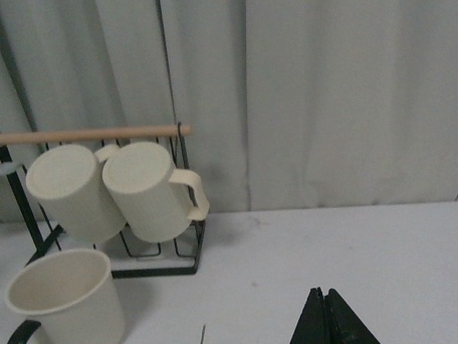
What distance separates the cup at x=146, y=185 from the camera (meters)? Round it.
0.42 m

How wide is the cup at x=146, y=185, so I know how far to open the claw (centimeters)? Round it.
9 cm

